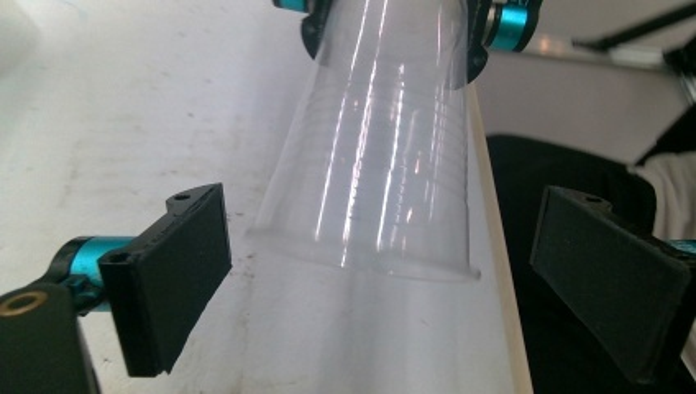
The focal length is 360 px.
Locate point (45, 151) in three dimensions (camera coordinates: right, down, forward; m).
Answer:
(-0.193, -0.029, 0.225)

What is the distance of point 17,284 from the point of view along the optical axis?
0.190 metres

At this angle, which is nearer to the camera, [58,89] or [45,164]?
[45,164]

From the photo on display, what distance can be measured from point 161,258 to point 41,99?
0.254m

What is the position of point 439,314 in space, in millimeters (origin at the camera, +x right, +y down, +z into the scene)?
(50, 65, 197)

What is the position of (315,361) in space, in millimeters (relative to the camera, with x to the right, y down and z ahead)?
(-17, 85, 183)

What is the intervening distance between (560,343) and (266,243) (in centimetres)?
27.3

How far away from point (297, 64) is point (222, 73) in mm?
56

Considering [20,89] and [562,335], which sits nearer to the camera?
[20,89]

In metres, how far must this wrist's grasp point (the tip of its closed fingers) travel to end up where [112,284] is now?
0.072

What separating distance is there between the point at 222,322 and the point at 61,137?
0.166 meters

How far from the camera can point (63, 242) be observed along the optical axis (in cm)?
20.2

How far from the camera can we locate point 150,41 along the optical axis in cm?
27.1

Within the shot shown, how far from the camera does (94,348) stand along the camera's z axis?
0.589ft

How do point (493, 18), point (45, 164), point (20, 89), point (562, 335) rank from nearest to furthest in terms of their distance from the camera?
point (493, 18), point (45, 164), point (20, 89), point (562, 335)

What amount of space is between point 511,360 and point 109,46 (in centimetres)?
34.2

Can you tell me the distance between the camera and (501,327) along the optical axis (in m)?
0.196

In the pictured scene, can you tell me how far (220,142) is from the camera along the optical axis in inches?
9.32

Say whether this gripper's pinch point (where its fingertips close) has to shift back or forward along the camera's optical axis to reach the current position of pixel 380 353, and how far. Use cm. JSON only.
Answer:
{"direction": "forward", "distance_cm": 7.3}

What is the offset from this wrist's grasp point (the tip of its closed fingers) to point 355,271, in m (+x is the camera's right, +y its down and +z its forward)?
(-0.005, 0.035, 0.091)

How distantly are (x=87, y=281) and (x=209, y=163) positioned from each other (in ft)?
0.550

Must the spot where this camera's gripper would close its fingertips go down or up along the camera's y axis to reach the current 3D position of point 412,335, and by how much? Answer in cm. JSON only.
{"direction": "down", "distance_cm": 6.7}

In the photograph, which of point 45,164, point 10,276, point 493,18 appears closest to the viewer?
point 493,18

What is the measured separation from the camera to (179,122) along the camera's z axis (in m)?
0.241

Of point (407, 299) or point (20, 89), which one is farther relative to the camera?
point (20, 89)

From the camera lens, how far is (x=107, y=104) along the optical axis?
24.4 cm

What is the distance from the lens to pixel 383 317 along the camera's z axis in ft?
0.639
